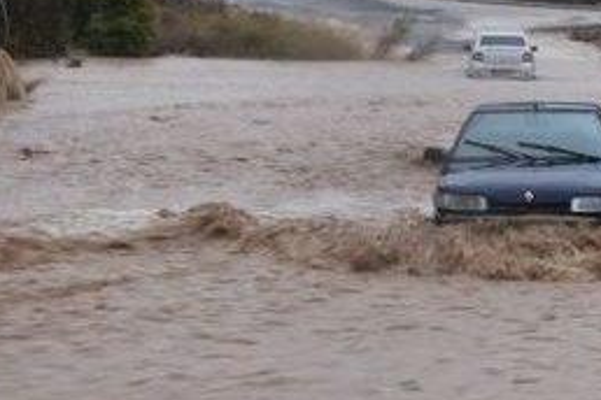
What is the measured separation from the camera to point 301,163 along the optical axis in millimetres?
25824

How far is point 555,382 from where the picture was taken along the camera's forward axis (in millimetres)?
11365

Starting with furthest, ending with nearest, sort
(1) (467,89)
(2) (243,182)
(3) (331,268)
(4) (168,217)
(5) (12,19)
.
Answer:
(5) (12,19)
(1) (467,89)
(2) (243,182)
(4) (168,217)
(3) (331,268)

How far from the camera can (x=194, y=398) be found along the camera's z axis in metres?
10.8

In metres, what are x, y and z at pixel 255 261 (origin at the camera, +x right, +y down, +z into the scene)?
(-0.41, 0.55, 16.73)

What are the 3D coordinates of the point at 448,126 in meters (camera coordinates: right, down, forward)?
(2.54, -1.26, 32.01)

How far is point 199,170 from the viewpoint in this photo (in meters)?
24.9

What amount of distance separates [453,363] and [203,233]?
6.86 metres

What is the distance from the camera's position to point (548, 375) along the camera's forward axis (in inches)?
455

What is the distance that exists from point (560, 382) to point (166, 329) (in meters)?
3.15

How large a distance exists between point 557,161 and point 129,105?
20.9m

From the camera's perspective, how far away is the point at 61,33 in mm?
52059

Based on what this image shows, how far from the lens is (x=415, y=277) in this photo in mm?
15283

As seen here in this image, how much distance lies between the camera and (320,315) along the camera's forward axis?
13.9 meters

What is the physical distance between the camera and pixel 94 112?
33777mm

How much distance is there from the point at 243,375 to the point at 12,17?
132 feet

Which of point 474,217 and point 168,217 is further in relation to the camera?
point 168,217

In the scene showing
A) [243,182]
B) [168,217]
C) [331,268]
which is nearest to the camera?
[331,268]

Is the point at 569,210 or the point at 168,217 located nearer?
the point at 569,210

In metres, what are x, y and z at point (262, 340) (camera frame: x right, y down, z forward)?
(-0.26, 0.97, 12.81)

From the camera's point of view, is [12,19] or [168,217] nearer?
[168,217]

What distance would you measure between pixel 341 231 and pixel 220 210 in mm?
1731

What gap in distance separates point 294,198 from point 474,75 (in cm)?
2542
